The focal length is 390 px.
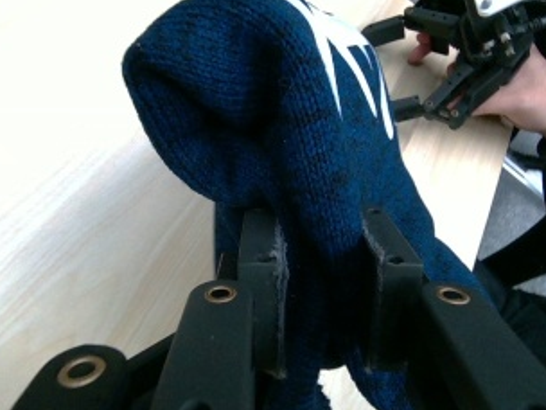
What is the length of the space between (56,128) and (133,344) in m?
0.148

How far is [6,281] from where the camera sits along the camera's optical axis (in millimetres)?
221

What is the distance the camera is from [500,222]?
124.3cm

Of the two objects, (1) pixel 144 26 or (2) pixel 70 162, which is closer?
(2) pixel 70 162

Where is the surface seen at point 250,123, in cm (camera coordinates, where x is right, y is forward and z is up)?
(-0.5, 9.2, 1.9)

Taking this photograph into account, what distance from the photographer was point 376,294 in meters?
0.077

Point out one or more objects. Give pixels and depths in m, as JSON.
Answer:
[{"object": "blue hat", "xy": [302, 155], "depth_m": 0.084}]

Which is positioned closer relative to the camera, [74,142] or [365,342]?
[365,342]

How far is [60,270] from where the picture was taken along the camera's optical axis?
0.759ft

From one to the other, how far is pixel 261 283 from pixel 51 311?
0.198 metres

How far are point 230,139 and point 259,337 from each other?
0.153ft

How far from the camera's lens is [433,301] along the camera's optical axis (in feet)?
0.227

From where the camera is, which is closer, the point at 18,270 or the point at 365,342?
the point at 365,342

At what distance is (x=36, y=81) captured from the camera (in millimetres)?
264

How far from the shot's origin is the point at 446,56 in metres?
0.423

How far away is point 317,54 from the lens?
85 millimetres

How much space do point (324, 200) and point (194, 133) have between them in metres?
0.035

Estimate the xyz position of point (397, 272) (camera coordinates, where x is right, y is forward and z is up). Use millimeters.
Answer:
(24, 74, -13)
